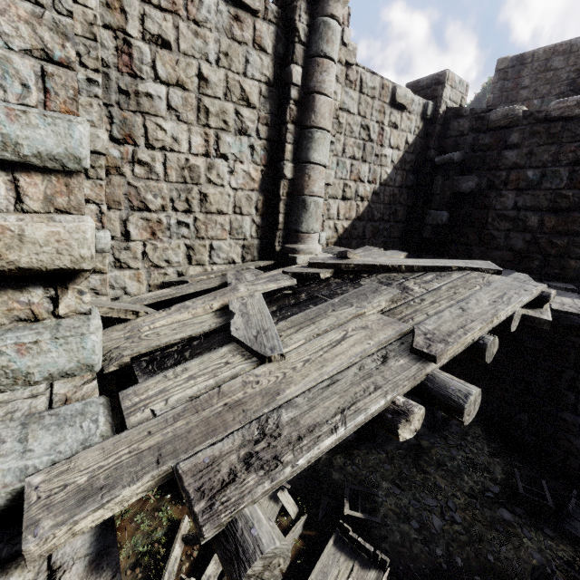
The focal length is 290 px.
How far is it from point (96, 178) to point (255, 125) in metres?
2.92

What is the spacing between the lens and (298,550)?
4.98m

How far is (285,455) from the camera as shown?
68.8 inches

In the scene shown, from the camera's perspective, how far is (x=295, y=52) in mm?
5262

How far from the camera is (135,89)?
425 cm

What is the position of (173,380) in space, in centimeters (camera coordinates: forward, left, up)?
(247, 99, -77)

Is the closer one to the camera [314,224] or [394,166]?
[314,224]

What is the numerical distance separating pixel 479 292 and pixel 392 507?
4.70 m

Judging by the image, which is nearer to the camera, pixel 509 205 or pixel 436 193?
pixel 509 205

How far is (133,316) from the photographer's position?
12.4ft

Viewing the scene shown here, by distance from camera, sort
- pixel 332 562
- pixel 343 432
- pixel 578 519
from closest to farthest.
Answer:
pixel 343 432 < pixel 332 562 < pixel 578 519

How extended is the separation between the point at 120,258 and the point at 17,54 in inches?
102

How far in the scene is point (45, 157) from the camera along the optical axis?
2.70 m

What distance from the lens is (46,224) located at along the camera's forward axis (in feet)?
8.02

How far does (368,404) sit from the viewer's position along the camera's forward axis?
2100mm

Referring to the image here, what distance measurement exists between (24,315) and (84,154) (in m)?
1.63

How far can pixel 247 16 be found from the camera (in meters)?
4.91

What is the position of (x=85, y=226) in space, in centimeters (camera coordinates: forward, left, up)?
(261, 184, 58)

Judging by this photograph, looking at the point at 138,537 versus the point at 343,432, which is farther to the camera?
the point at 138,537

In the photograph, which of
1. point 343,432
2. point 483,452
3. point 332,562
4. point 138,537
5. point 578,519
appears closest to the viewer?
point 343,432

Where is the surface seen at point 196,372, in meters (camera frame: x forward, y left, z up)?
(2.54, 0.82, -0.72)

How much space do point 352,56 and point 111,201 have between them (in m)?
5.74

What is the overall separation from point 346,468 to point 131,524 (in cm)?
429
